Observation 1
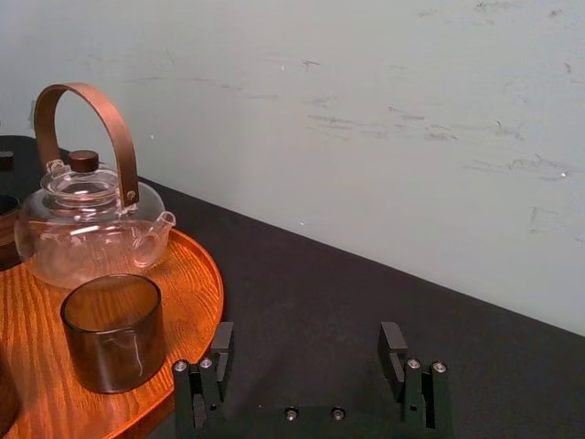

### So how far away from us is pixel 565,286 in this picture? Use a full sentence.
The distance between the camera and pixel 565,286 comes out to 36.3 centimetres.

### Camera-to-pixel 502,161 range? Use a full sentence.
Pixel 502,161 lies at roughly 35.3 centimetres from the camera.

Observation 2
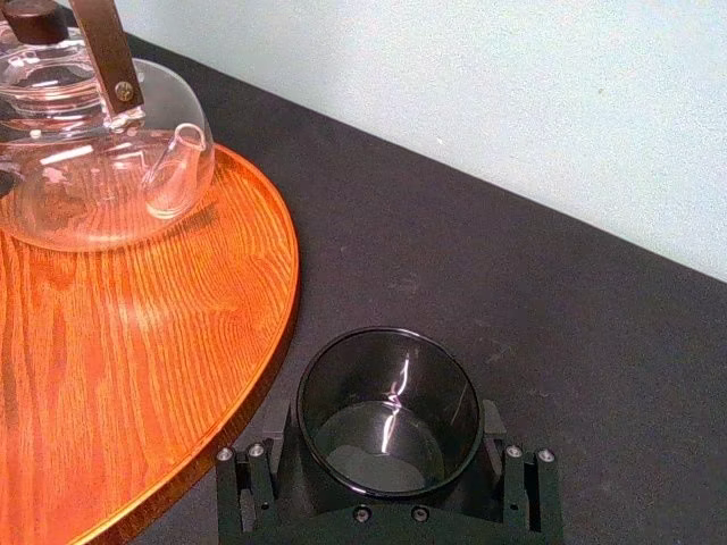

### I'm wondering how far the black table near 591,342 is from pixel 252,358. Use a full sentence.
The straight-line distance between pixel 252,358 and the black table near 591,342 is 18.5 centimetres.

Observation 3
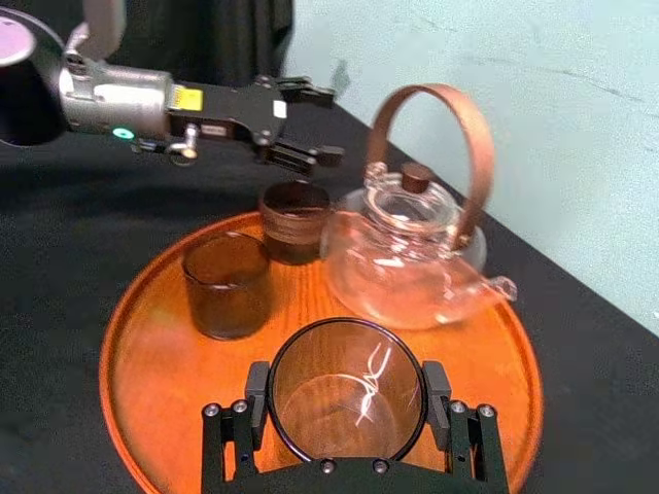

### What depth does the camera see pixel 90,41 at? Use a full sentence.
The z-distance from the camera to pixel 90,41 is 30.2 centimetres.

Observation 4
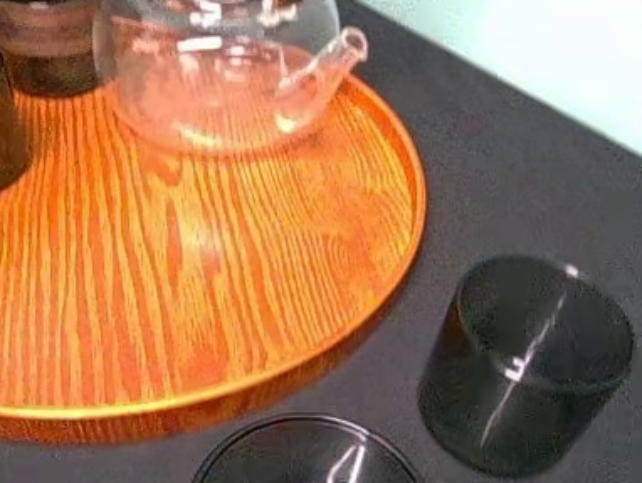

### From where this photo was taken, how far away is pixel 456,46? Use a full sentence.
Pixel 456,46 lies at roughly 53.1 centimetres from the camera.

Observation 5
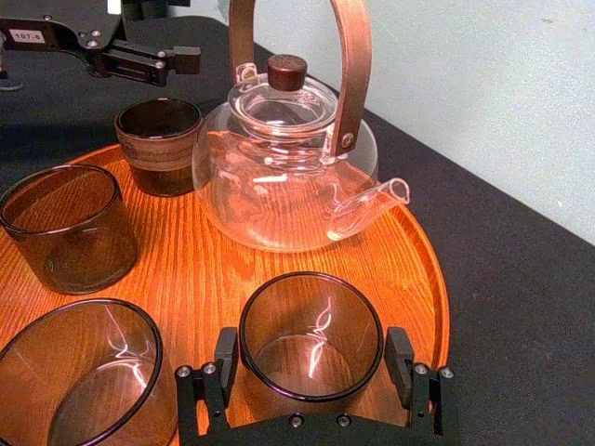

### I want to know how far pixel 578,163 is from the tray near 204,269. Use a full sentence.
In the real scene, pixel 578,163 and the tray near 204,269 are separated by 31.7 centimetres, point to point.

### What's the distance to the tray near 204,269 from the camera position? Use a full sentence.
From where the picture was taken, the tray near 204,269 is about 26.1 centimetres away.

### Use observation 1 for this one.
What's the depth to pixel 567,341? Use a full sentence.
From where the picture was taken, pixel 567,341 is about 35.3 centimetres away.

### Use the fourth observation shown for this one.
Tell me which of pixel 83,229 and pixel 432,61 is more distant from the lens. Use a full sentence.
Seen from the camera, of pixel 83,229 and pixel 432,61 the further one is pixel 432,61.

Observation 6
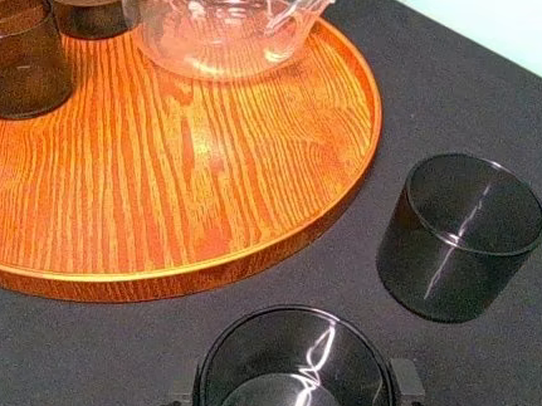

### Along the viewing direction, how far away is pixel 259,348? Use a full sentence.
Pixel 259,348 sits 19.0 centimetres from the camera.

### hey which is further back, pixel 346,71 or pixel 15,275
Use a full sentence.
Of pixel 346,71 and pixel 15,275, the more remote from the camera is pixel 346,71.

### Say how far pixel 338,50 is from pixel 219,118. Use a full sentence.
The Euclidean distance from pixel 338,50 to pixel 219,118 measures 12.6 centimetres.

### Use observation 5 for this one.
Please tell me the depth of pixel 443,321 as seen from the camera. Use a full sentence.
The distance between the camera and pixel 443,321 comes out to 22.6 centimetres.

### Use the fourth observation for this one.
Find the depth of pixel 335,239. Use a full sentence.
The range from the camera to pixel 335,239 is 33.8 centimetres.

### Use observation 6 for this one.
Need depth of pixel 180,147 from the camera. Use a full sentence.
The photo places pixel 180,147 at a depth of 31.9 centimetres.

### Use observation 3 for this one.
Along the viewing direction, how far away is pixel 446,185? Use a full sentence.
The range from the camera to pixel 446,185 is 58.5 centimetres.

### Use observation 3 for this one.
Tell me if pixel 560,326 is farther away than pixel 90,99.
Yes

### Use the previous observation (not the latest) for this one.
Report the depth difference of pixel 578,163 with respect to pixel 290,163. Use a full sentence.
The difference in camera distance, pixel 578,163 minus pixel 290,163, is 7.1 centimetres.

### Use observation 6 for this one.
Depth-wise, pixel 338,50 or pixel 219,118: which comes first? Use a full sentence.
Looking at pixel 338,50 and pixel 219,118, what sits nearer the lens is pixel 219,118.

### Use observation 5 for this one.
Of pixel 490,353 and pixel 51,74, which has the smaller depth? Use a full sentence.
Of the two, pixel 490,353 and pixel 51,74, the one nearest the camera is pixel 490,353.

